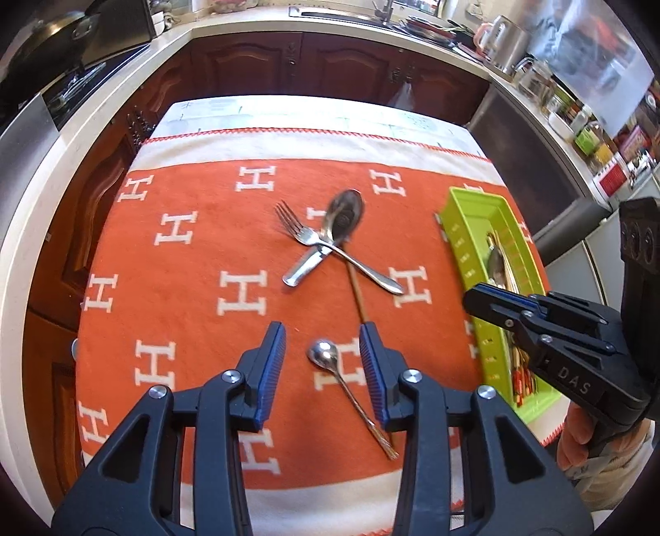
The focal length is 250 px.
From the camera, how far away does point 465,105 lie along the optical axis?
0.814 meters

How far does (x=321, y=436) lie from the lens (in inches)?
7.20

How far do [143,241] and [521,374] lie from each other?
48.2cm

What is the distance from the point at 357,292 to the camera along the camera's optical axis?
0.818 feet

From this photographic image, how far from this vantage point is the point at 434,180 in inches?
14.00

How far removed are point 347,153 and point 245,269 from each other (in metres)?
0.225

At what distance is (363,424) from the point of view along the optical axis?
7.55 inches

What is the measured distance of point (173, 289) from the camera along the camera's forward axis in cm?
22.1

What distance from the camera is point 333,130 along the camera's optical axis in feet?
1.215

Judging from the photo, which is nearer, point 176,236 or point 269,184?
point 176,236

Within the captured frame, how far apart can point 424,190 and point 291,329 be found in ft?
0.876

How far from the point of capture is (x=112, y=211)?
246mm

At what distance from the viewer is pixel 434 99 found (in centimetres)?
80.1

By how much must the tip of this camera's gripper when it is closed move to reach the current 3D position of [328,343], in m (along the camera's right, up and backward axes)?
(0.005, -0.042, -0.092)

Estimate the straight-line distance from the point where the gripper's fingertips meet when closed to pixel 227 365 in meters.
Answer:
0.125

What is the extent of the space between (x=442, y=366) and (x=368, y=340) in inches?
6.98

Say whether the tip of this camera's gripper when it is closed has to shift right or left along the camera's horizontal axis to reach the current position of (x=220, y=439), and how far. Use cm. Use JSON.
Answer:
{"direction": "left", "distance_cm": 2.6}

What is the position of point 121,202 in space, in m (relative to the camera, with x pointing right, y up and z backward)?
(-0.272, 0.077, -0.254)

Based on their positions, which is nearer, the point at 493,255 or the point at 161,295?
the point at 161,295

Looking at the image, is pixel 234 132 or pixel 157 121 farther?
pixel 157 121

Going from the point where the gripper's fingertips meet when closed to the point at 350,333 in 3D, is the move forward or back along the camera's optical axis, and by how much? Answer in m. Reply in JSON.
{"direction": "forward", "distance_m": 0.101}

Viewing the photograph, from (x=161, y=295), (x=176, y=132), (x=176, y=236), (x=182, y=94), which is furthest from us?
(x=182, y=94)

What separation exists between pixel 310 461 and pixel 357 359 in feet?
0.351

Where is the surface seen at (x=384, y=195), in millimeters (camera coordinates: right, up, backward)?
(80, 84, -319)

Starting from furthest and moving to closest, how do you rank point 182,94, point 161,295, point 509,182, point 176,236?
1. point 509,182
2. point 182,94
3. point 176,236
4. point 161,295

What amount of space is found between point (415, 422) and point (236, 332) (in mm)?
191

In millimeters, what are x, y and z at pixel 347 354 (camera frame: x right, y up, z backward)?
(23, -88, -222)
